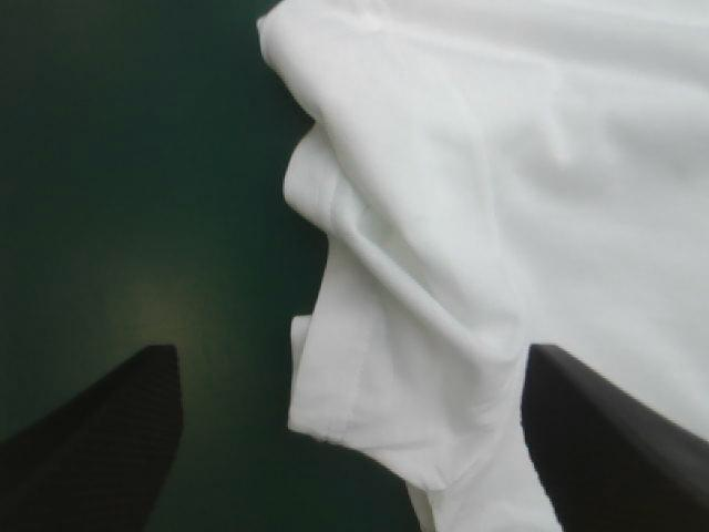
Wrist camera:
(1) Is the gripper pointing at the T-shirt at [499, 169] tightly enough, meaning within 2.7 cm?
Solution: No
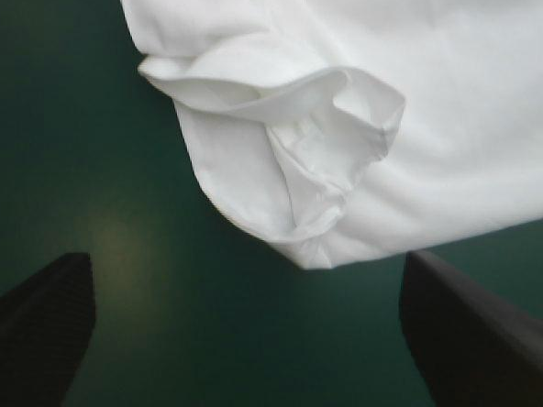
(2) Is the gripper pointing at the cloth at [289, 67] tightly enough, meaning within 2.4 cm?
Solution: No
